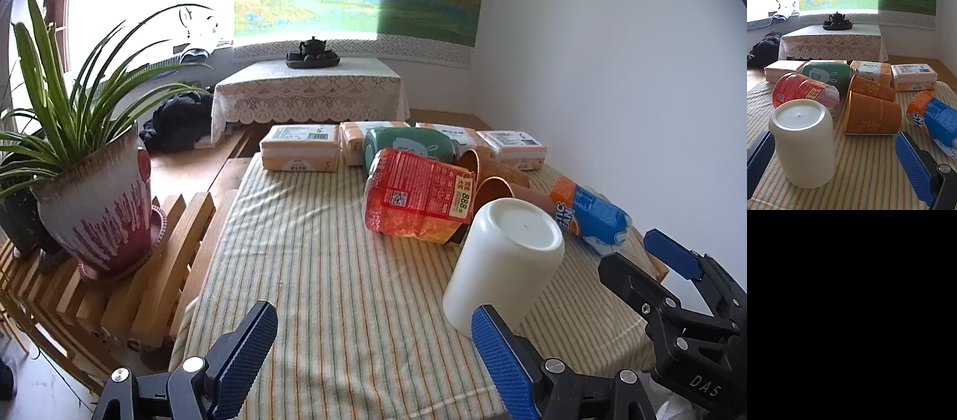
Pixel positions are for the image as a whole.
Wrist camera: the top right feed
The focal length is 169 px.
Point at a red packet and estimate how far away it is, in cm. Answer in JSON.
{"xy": [803, 92], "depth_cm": 26.2}
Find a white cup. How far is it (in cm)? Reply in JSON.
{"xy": [803, 143], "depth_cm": 15.3}
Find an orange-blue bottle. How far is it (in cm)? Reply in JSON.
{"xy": [941, 122], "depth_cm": 20.8}
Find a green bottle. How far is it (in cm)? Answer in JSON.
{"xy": [827, 73], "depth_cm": 35.5}
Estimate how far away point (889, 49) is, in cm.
170.3
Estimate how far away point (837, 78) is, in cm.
35.3
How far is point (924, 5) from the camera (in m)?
1.384
